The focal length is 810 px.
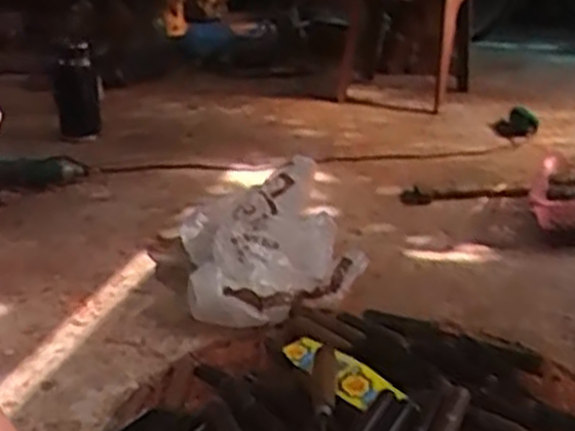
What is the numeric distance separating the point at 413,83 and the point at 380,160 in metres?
0.487

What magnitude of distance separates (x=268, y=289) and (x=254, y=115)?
1338mm

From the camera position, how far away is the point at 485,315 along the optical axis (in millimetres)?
1162

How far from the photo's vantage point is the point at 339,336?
3.321ft

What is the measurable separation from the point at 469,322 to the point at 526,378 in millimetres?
209

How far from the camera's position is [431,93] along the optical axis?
7.783 ft

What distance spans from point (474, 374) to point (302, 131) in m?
1.380

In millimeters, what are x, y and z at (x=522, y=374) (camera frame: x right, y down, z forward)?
(276, 187, 943)

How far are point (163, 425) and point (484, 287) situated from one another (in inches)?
24.34

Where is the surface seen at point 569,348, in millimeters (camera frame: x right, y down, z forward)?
(384, 181, 1090)

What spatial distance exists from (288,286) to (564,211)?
645mm

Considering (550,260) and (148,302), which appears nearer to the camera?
(148,302)

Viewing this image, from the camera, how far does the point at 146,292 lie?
1234 mm

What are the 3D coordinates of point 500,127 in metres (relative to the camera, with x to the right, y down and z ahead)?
(0.607, -0.250, 2.285)

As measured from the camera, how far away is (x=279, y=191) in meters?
1.212

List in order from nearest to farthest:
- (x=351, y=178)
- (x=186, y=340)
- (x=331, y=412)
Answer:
(x=331, y=412)
(x=186, y=340)
(x=351, y=178)

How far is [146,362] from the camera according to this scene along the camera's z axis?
99.8 centimetres

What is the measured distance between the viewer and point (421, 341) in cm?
99.5

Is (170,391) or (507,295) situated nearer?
(170,391)

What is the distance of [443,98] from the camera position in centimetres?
235.3

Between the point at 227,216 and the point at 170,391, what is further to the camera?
the point at 227,216

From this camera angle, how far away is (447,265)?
136.1 cm

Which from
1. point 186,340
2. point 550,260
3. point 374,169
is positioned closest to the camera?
point 186,340
